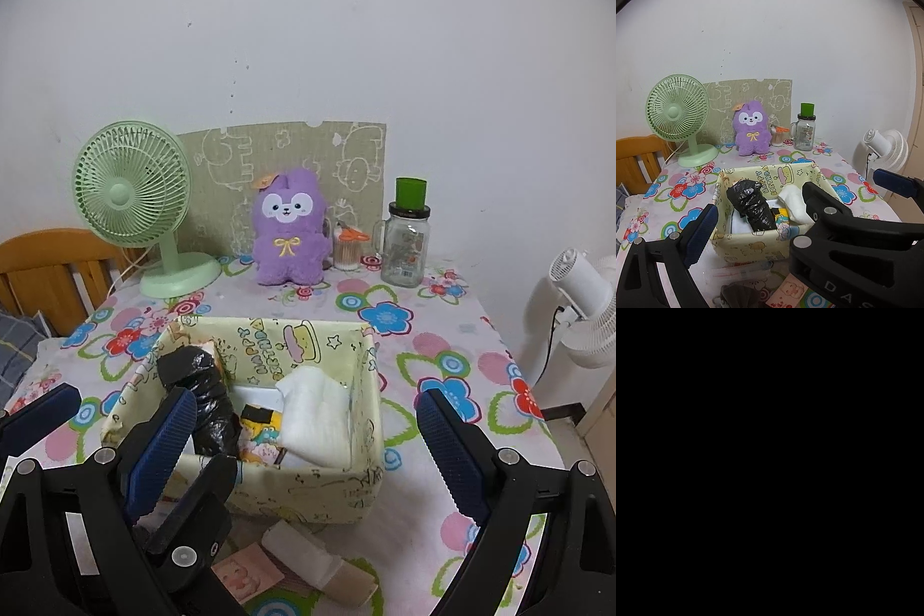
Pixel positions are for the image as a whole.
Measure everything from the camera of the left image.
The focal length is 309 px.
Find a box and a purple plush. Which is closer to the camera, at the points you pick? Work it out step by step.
Box: pixel (309, 486), depth ≈ 15.9 cm
Purple plush: pixel (291, 231), depth ≈ 51.7 cm
Depths: 15.9 < 51.7
Answer: box
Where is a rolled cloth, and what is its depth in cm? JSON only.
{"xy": [316, 420], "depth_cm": 24.3}
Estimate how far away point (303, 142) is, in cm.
54.1
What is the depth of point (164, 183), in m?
0.39
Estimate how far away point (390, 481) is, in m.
0.24
